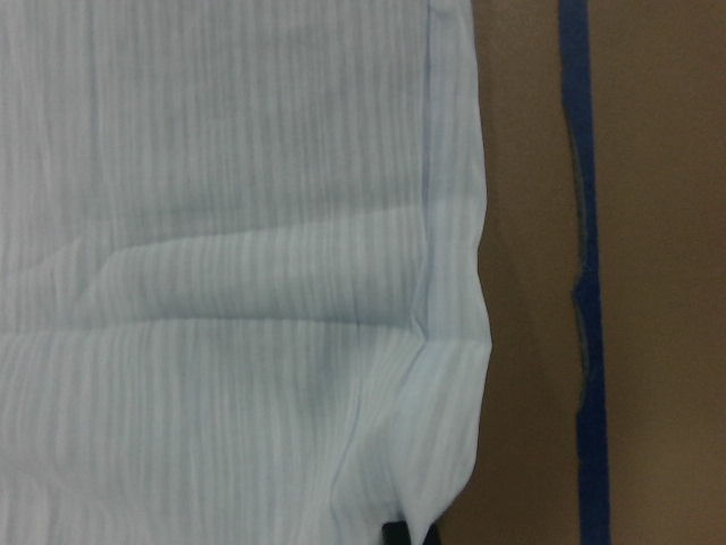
point (1, 290) camera depth: 18.5 centimeters
distance camera to point (85, 266): 18.5 centimeters
dist point (1, 290) to point (558, 27): 21.4 centimeters
point (428, 26) depth: 17.9 centimeters
point (79, 454) camera distance: 17.7 centimeters
point (558, 27) camera range: 17.7 centimeters
point (576, 365) depth (from camera): 17.6 centimeters
